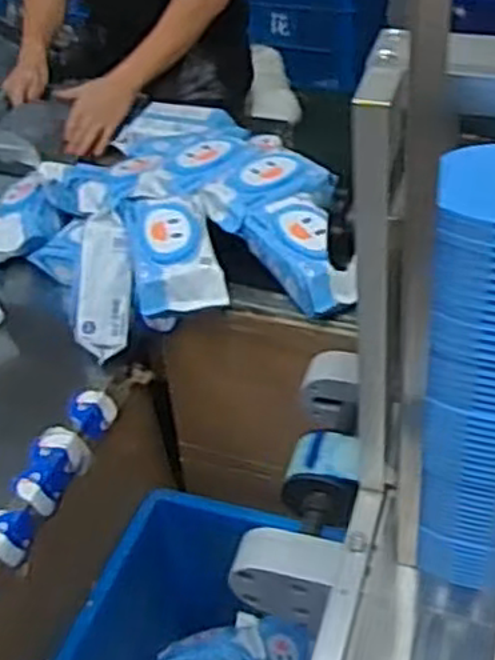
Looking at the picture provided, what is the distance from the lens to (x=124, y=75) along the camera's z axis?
1.499 m

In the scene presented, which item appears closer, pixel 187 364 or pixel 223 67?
pixel 187 364

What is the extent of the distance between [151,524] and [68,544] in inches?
7.06

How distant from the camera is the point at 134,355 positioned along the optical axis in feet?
3.726

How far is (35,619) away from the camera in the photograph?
104.3cm

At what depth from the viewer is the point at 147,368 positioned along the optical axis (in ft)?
3.802

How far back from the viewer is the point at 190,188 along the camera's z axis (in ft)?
3.732

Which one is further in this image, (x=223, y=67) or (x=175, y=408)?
(x=223, y=67)

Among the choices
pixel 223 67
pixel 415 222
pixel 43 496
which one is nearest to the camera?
pixel 415 222

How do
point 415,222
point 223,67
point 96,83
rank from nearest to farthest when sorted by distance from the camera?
1. point 415,222
2. point 96,83
3. point 223,67

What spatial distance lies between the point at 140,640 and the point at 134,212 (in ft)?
2.128

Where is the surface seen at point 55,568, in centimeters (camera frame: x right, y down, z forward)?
(-23.9, 30.0, 105.3)

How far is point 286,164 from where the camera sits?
115.4 centimetres

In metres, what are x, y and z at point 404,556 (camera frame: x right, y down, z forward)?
(0.125, 0.180, 0.645)

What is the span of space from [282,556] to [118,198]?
2.093 ft

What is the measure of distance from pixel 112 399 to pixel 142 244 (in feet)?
0.711

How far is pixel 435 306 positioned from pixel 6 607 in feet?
2.343

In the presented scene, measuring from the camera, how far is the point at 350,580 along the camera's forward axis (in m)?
0.634

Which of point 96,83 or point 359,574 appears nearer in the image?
point 359,574

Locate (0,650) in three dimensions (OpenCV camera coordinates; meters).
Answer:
(-0.286, 0.374, 0.983)

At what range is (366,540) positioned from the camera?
2.128 ft

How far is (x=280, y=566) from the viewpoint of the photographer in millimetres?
698

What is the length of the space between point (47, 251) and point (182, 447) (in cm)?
35.3
